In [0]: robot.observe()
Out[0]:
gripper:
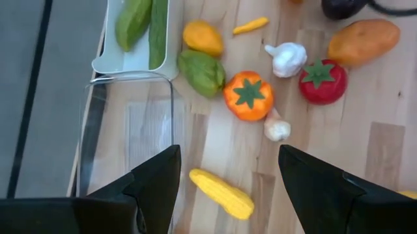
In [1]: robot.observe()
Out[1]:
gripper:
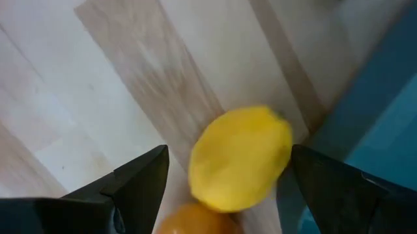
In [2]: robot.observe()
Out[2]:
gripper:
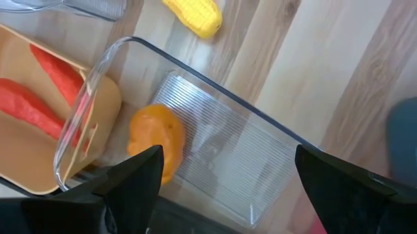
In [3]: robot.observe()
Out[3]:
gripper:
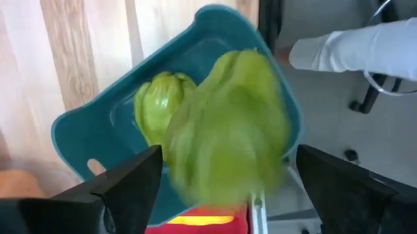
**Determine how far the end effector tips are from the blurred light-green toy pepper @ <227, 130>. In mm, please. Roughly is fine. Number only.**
15

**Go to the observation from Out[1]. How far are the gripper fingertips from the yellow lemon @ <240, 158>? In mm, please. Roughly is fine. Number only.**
6

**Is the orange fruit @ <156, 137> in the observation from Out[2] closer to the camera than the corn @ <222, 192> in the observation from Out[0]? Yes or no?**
Yes

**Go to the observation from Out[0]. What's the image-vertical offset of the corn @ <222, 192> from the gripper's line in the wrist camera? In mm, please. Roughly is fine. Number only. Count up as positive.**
-173

